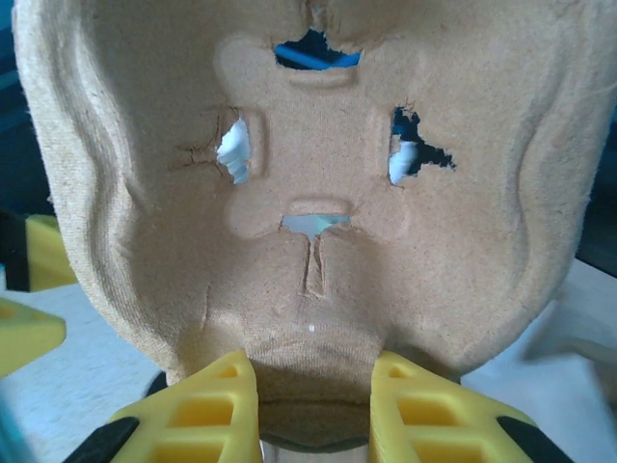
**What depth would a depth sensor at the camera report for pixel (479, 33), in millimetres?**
Around 79 mm.

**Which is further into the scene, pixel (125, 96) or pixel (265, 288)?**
Pixel (265, 288).

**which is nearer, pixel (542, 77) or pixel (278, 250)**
Pixel (542, 77).

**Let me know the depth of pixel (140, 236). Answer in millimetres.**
Around 81 mm.

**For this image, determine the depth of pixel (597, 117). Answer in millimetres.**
Around 69 mm.

